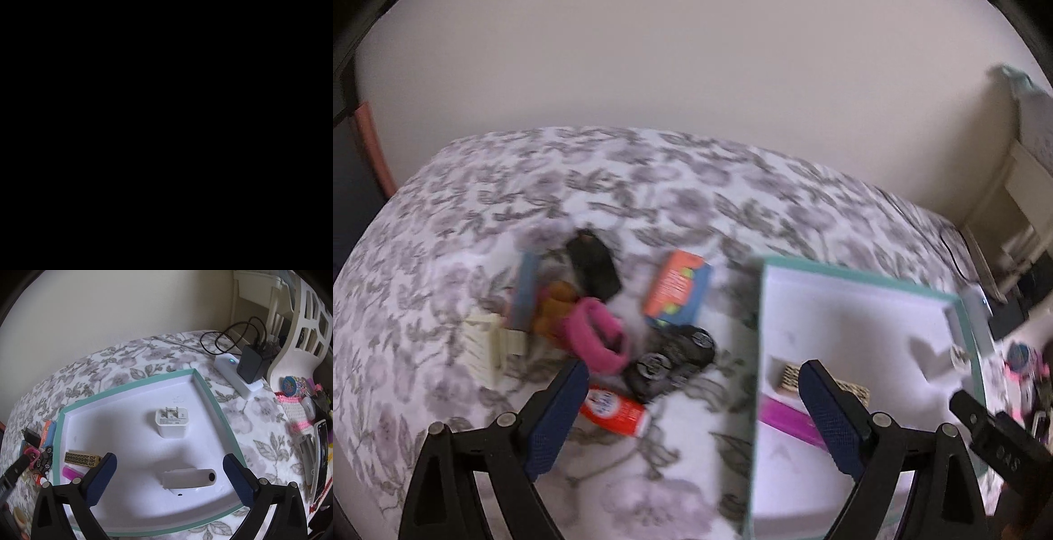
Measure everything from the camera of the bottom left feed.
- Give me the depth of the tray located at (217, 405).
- 7.0 in
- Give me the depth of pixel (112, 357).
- 12.6 in
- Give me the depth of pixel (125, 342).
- 14.2 in
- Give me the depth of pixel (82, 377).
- 11.5 in
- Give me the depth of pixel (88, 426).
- 8.2 in
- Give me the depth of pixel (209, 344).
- 12.4 in
